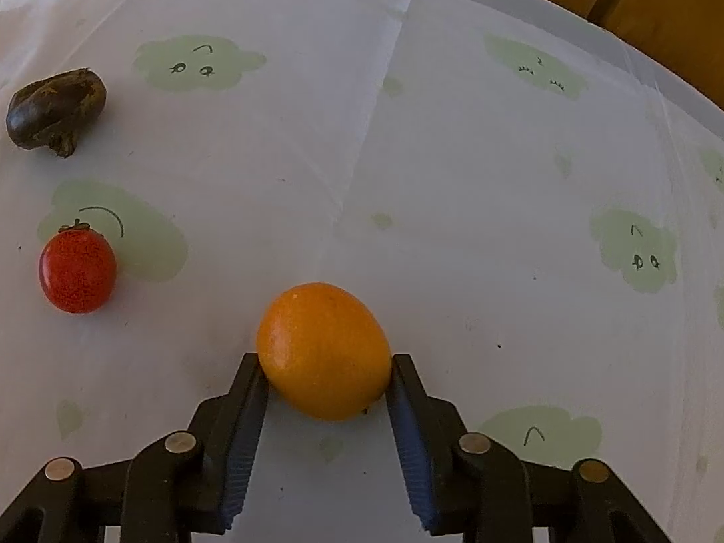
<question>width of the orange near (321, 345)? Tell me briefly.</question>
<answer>That'd be about 40 mm.</answer>
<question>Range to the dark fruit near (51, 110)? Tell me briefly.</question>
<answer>126 mm.</answer>
